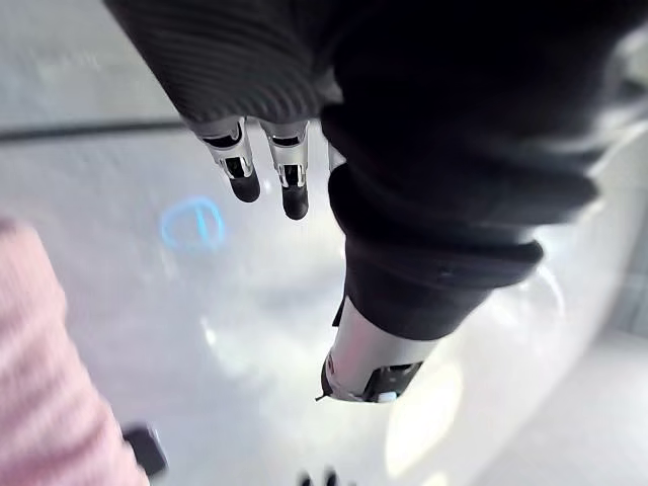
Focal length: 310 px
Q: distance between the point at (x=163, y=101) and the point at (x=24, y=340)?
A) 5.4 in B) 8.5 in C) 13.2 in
A
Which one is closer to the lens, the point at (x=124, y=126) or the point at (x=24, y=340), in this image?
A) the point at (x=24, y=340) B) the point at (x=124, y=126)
A
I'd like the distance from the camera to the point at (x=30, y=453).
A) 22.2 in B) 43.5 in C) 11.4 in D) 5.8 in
D
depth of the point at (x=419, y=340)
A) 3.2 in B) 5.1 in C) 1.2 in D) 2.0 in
A
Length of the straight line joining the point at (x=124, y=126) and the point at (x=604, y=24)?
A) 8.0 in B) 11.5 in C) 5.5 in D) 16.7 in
A
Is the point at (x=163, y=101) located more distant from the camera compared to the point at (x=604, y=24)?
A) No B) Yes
B
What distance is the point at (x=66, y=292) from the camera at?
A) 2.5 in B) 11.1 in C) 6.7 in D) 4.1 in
C
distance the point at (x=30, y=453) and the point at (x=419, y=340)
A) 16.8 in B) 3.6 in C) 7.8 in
C
